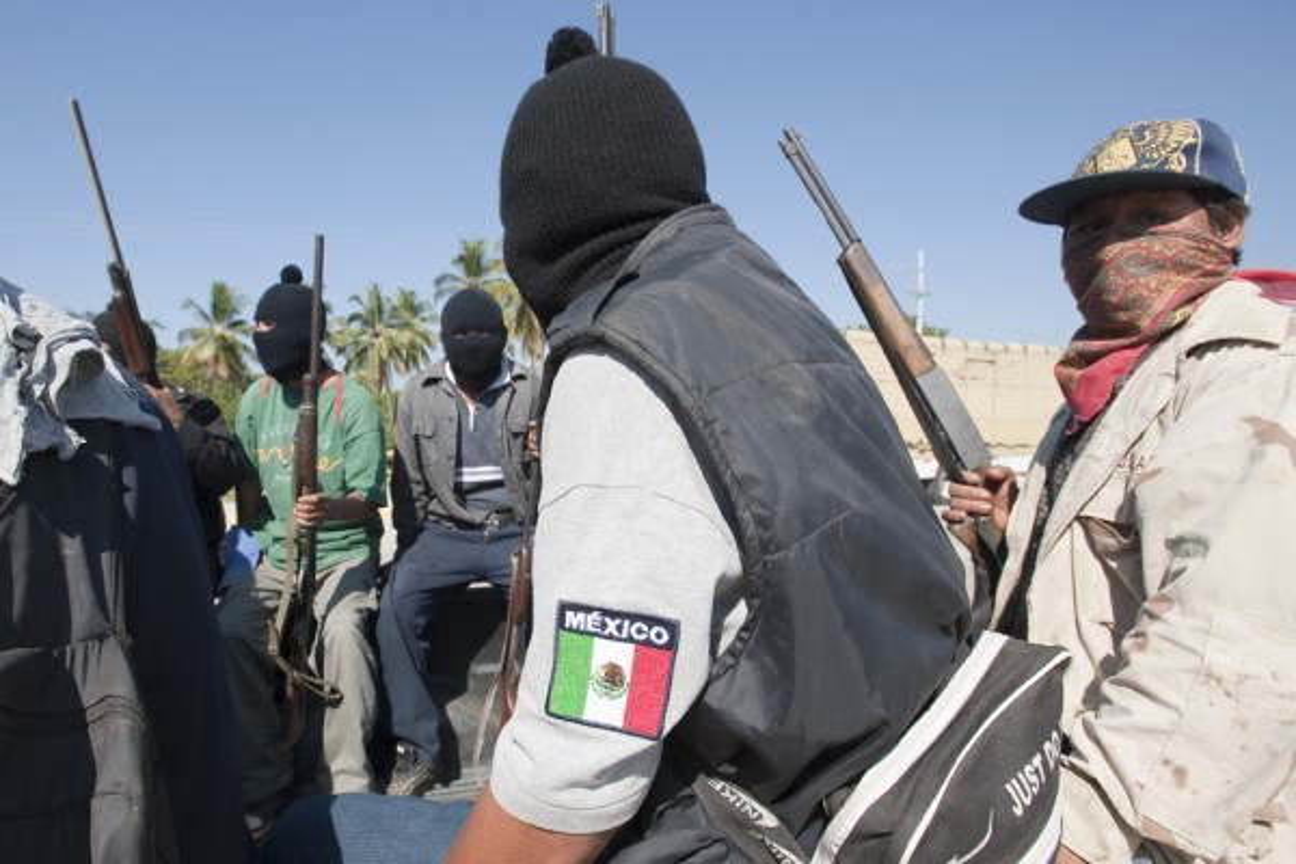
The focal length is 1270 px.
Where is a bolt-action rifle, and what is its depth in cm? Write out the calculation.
Location: (301, 547)
Opposite edges: (292, 746), (318, 236)
Size in pixels = sqrt((318 - 292)**2 + (746 - 236)**2) = 511 px
Actual size ~ 103.6 cm
Distance = focal length * actual size / size in pixels = 1270 * 103.6 / 511 = 257.5 cm
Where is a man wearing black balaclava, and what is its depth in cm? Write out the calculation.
Location: (333, 556)
Opposite edges: (264, 832), (299, 271)
Size in pixels = sqrt((299 - 264)**2 + (832 - 271)**2) = 562 px
Actual size ~ 125.0 cm
Distance = focal length * actual size / size in pixels = 1270 * 125.0 / 562 = 282.5 cm
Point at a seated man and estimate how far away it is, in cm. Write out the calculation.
Location: (448, 515)
Opposite edges: (400, 791), (487, 294)
Size in pixels = sqrt((487 - 400)**2 + (791 - 294)**2) = 505 px
Actual size ~ 122.2 cm
Distance = focal length * actual size / size in pixels = 1270 * 122.2 / 505 = 307.3 cm
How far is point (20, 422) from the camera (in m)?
1.285
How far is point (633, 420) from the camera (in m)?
1.227
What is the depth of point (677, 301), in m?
1.270
